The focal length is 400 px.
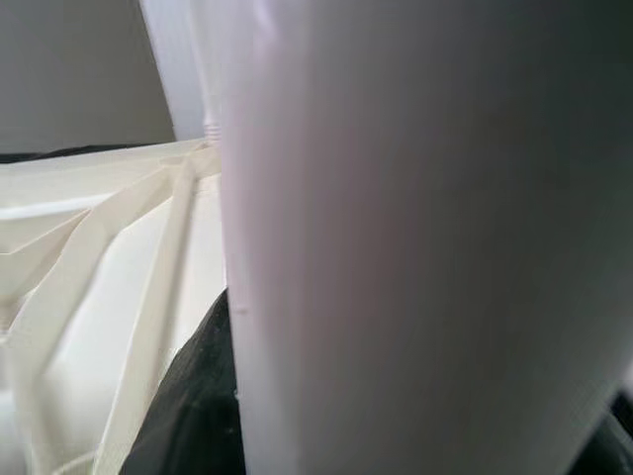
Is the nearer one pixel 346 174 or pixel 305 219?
pixel 346 174

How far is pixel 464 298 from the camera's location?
6.4cm

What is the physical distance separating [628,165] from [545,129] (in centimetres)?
1.6

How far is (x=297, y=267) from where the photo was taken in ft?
0.285

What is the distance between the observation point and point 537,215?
2.40 inches

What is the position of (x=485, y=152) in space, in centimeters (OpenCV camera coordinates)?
(2.4, -1.1, 5.6)

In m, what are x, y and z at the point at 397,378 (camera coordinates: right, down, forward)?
(0.013, 0.024, 0.064)

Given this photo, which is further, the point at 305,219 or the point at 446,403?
the point at 305,219

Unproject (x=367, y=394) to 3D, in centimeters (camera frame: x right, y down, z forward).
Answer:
(0.8, 2.6, 6.4)

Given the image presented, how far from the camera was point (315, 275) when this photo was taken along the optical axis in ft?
0.247

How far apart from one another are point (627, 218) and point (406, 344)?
0.050m

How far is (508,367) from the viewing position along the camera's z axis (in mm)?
66

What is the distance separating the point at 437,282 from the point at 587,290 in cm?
3.5

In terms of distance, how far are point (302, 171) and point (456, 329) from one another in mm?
58

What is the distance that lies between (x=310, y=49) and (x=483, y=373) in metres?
0.083

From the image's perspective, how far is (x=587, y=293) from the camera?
0.076m

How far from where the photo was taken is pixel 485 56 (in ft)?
0.179

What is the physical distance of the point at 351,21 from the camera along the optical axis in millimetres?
75

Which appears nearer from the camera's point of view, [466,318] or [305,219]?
[466,318]

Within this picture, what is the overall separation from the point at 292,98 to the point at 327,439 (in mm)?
90

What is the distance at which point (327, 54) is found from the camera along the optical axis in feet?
0.274
